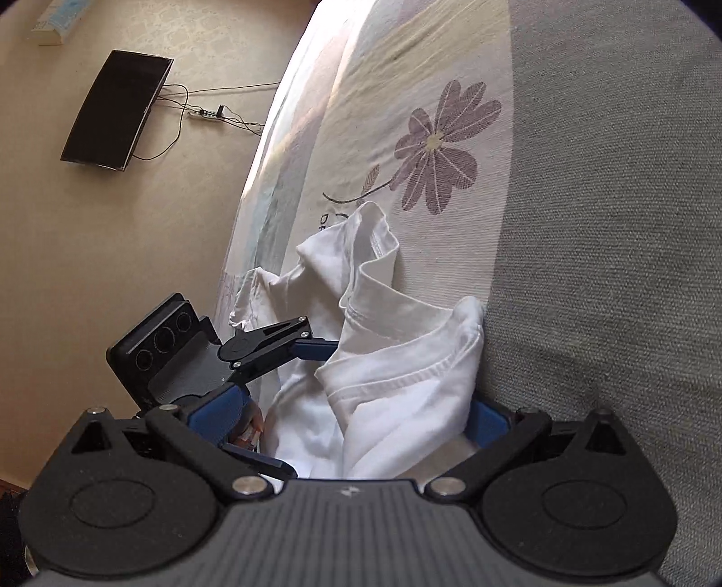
Farther one, the T-shirt near [397, 370] or the black screen near [118, 109]?
=> the black screen
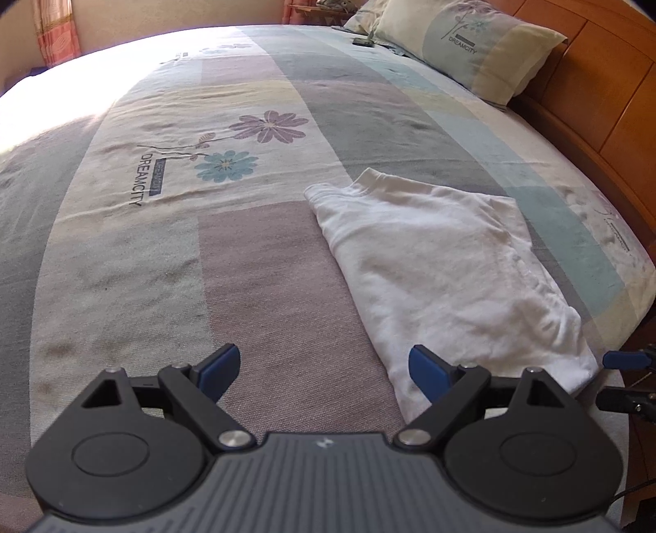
Farther one, the patchwork bedspread near [230, 254] or the point at [164, 61]?
=> the point at [164, 61]
